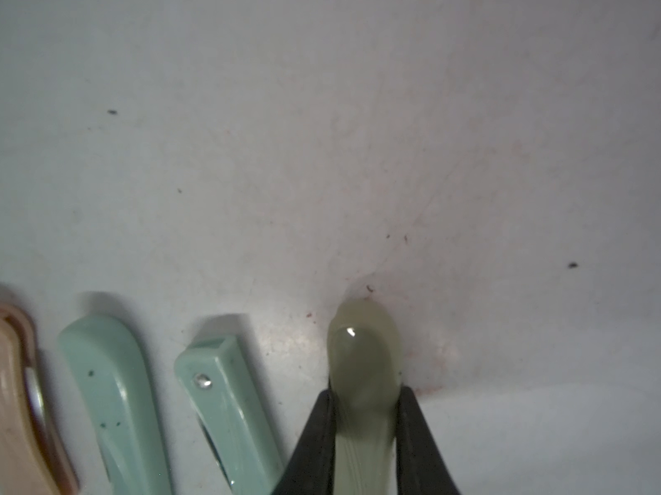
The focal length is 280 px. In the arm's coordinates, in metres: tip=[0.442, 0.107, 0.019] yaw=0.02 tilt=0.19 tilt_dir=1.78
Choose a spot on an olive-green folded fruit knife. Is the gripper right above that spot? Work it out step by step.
Olive-green folded fruit knife: pixel (361, 342)
Spot straight below the gripper: (366, 405)
Offset right in the picture ≈ -0.001 m
Offset up in the picture ≈ 0.026 m
Picture right, in the arm's axes = (cos(yaw), sin(yaw)) = (cos(0.02), sin(0.02)) = (1.000, 0.020)
Picture up, in the arm's axes = (-sin(yaw), cos(yaw)) = (-0.020, 1.000)
Move = offset right × picture right + offset up × picture up = -0.001 × (1.000, 0.020) + 0.026 × (-0.020, 1.000) = (-0.002, 0.026) m
New position = tip + move = (0.442, 0.107) + (-0.002, 0.026) = (0.440, 0.133) m
Distance to move = √((-0.002)² + 0.026²) = 0.026 m
Lined up (within 0.02 m)? 0.026 ≥ 0.02, so no
